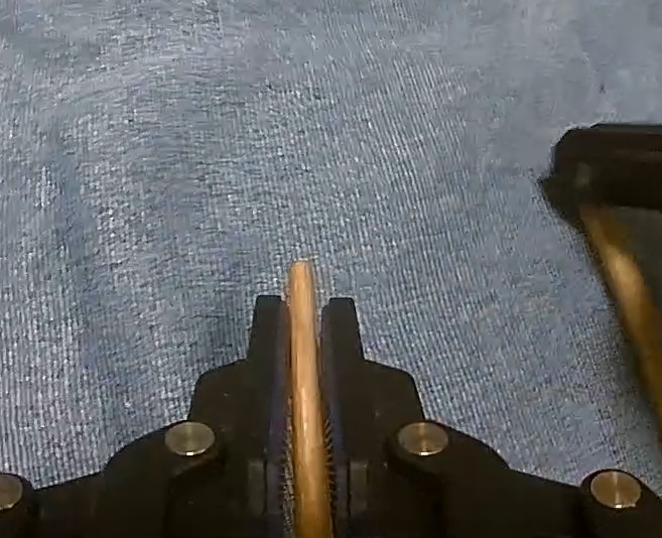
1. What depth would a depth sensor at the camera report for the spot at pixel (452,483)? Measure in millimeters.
about 77 mm
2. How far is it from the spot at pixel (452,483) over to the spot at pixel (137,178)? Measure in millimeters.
about 98 mm
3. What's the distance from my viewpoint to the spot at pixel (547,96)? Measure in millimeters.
about 173 mm
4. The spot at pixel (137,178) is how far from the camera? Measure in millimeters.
about 137 mm
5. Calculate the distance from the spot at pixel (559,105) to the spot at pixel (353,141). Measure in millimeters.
about 68 mm
